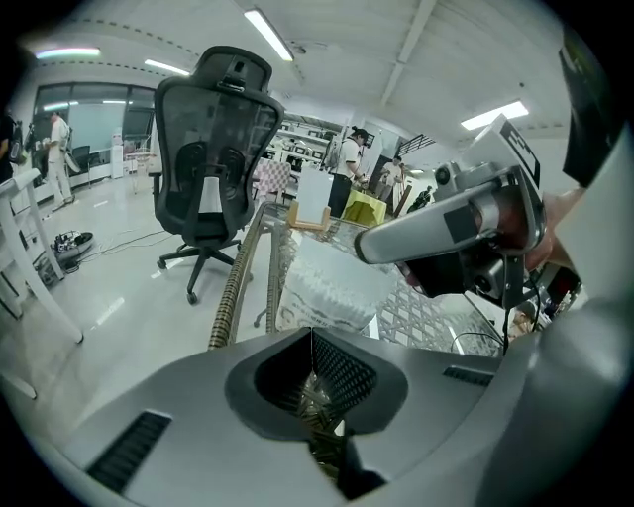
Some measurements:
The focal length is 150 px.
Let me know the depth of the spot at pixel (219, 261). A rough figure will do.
The spot at pixel (219, 261) sits about 106 centimeters away.

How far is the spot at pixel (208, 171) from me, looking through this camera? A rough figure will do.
Its depth is about 49 centimeters.

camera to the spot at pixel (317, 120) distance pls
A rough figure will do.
Around 253 centimeters.

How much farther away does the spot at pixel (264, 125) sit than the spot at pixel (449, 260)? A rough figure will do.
Roughly 41 centimeters.

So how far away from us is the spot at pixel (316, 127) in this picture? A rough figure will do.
Maybe 271 centimeters.

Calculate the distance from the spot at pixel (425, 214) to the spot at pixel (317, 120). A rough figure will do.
That's roughly 372 centimeters.

